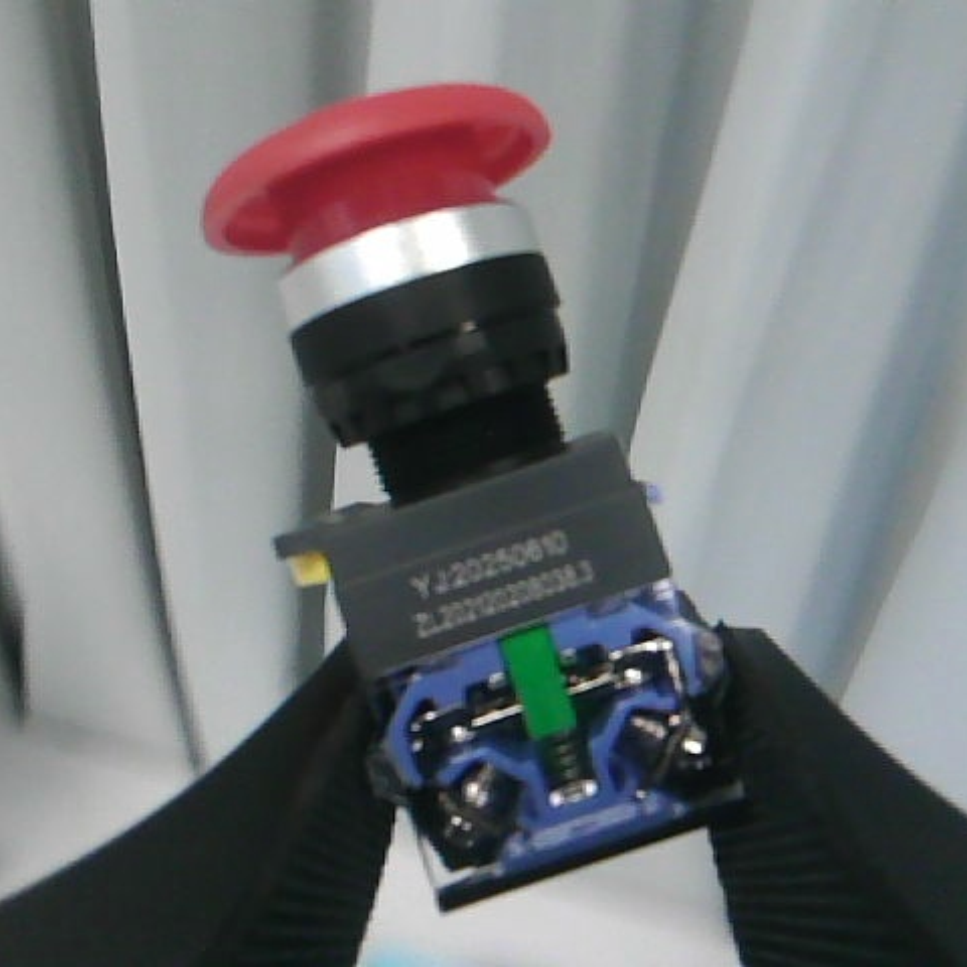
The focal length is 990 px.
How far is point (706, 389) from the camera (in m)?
0.35
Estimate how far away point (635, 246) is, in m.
0.37
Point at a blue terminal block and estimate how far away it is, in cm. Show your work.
Position in the image: (557, 744)
Edge pixels: (396, 798), (722, 686)
Size in pixels = sqrt((722 - 396)**2 + (798 - 686)**2) = 345 px
True size ~ 3.4 cm
Depth = focal length * true size / size in pixels = 990 * 3.4 / 345 = 9.8 cm
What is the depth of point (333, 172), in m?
0.10
